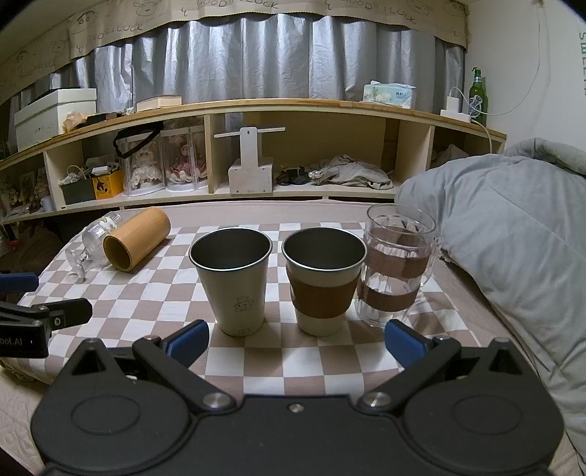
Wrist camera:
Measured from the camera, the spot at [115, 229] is 38 centimetres away.
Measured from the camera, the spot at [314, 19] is 78 centimetres away.
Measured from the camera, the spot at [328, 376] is 25 centimetres away.
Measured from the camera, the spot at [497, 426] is 4 centimetres away.
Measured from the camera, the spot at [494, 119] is 78 centimetres away.
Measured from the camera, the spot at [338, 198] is 86 centimetres away.
